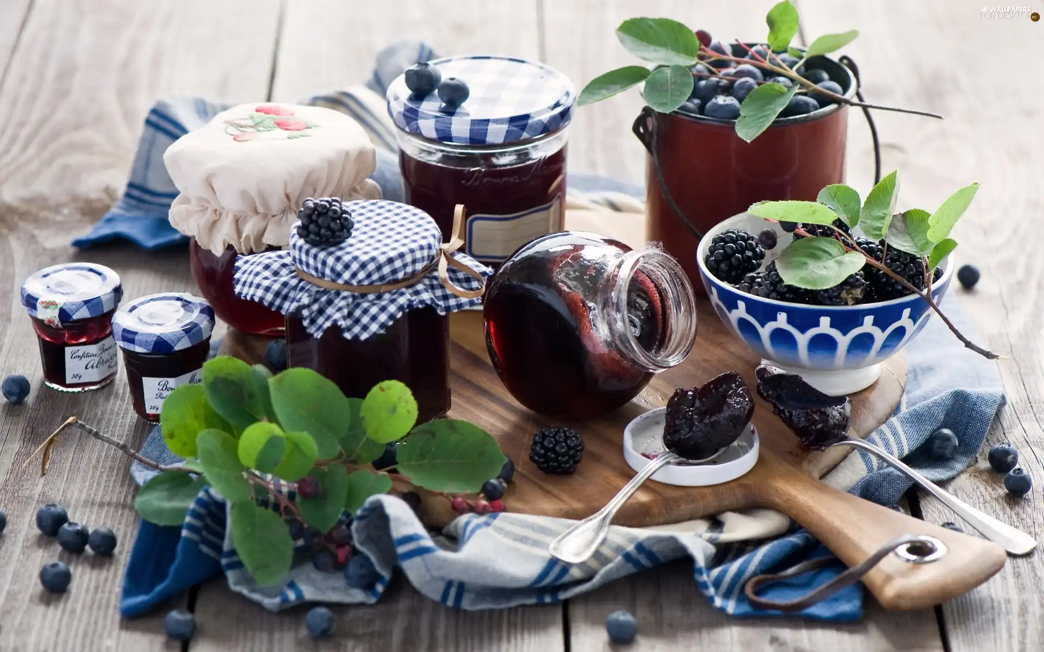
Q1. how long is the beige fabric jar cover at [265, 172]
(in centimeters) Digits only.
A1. 9

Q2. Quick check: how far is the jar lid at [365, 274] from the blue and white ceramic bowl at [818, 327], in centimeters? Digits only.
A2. 20

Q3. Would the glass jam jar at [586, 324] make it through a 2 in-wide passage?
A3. no

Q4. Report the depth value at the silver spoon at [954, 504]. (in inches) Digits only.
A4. 32

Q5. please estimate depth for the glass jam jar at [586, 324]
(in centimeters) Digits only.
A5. 85

